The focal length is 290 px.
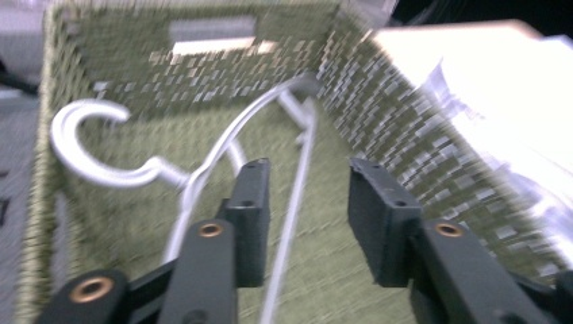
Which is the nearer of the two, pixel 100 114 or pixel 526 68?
pixel 100 114

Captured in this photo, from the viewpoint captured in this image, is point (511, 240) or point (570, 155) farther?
point (570, 155)

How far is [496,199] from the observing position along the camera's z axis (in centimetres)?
18.9

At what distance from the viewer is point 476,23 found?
1237 mm

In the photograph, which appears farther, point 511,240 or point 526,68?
point 526,68

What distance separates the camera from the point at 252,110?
342mm

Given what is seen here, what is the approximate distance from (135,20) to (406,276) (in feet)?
0.900

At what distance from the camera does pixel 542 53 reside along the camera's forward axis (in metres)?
0.571

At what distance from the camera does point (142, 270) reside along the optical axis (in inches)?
9.01

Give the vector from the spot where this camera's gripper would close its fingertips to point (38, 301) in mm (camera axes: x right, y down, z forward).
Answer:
(-111, 50, 6)

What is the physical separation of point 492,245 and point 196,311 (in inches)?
8.59

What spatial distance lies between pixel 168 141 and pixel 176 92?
0.056 m

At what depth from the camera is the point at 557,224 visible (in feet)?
1.084

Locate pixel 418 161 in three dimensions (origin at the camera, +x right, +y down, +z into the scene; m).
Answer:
(0.111, 0.000, 0.243)

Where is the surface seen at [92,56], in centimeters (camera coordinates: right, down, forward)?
(-16.8, -9.2, 25.3)

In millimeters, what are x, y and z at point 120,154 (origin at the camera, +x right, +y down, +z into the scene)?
(-159, -7, 282)

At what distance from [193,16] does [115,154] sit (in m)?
0.149

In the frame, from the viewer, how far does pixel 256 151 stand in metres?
0.315

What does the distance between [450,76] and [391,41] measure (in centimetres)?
12.1

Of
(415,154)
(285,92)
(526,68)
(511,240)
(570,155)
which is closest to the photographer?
(511,240)

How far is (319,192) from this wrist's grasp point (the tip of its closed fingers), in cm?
18.9

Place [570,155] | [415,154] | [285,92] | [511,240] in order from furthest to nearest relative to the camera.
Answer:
[570,155]
[285,92]
[415,154]
[511,240]

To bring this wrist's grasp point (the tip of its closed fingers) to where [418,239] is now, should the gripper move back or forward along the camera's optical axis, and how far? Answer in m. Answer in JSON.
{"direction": "back", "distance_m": 0.042}

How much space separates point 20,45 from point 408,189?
1703 mm

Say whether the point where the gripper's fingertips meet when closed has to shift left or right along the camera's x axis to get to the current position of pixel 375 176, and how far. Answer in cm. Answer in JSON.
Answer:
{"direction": "right", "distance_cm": 1.8}

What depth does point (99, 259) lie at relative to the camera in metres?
0.204

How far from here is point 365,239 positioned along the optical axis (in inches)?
3.52
